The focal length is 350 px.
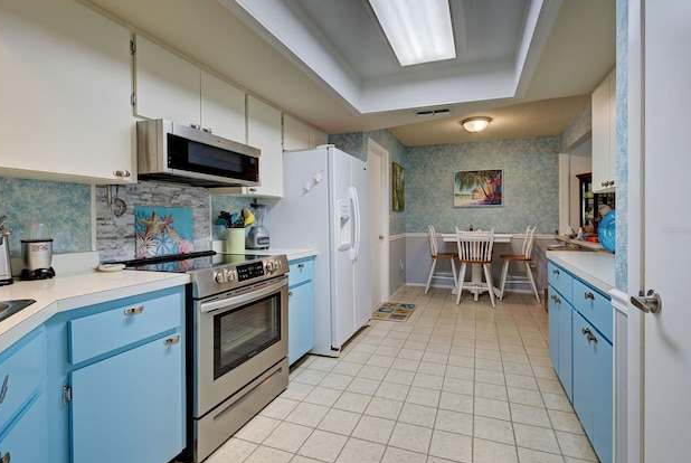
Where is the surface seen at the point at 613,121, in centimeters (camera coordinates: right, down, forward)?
(179, -74, 234)

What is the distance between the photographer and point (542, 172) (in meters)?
5.17

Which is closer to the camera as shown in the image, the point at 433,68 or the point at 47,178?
the point at 47,178

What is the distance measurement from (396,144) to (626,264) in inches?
163

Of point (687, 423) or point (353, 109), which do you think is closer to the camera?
point (687, 423)

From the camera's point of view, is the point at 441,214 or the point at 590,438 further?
the point at 441,214

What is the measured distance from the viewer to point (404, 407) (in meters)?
2.05

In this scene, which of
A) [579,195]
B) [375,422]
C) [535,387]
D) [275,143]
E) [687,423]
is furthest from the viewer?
[579,195]

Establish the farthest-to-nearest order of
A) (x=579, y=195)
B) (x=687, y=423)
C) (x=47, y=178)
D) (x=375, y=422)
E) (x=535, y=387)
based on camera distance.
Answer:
(x=579, y=195) > (x=535, y=387) > (x=375, y=422) > (x=47, y=178) > (x=687, y=423)

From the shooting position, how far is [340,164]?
284 cm

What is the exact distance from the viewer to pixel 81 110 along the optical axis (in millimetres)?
1459

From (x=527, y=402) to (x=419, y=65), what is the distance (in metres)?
2.54

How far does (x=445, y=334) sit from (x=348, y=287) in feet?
3.60

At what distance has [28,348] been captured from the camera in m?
0.94

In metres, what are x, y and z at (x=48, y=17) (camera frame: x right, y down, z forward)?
(-1.15, -0.83, 1.33)

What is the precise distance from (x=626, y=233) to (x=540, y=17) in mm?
1186

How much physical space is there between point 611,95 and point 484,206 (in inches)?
126

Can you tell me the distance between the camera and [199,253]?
2.35 metres

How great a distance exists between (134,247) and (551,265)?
2670mm

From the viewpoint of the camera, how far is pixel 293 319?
249 cm

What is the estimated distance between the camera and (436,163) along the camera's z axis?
562 centimetres

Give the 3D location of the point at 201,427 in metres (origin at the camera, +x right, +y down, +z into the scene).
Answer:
(-0.66, 0.90, 1.59)

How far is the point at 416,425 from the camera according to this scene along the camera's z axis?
6.14 feet
